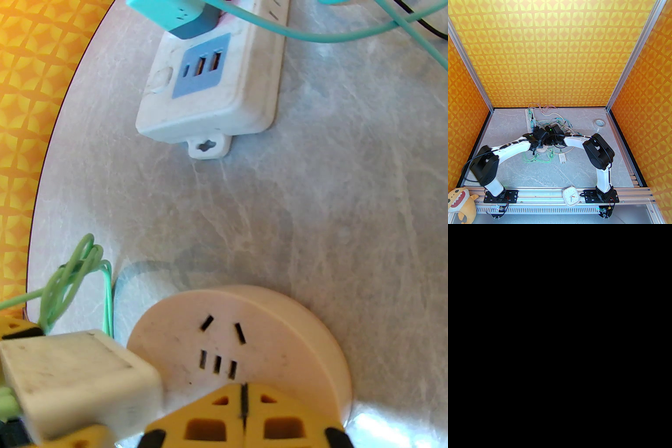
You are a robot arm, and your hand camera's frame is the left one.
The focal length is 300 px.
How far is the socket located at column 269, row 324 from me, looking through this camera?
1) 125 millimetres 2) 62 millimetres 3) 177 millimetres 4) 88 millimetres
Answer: 4
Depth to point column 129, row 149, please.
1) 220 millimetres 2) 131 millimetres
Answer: 1
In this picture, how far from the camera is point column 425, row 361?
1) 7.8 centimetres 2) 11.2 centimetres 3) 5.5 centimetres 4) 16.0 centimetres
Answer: 1
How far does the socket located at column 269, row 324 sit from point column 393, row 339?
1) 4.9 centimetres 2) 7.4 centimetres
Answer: 1
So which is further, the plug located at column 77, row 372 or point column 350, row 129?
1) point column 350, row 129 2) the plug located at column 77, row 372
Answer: 1
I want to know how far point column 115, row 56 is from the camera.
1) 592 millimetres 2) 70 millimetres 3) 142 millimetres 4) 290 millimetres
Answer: 4
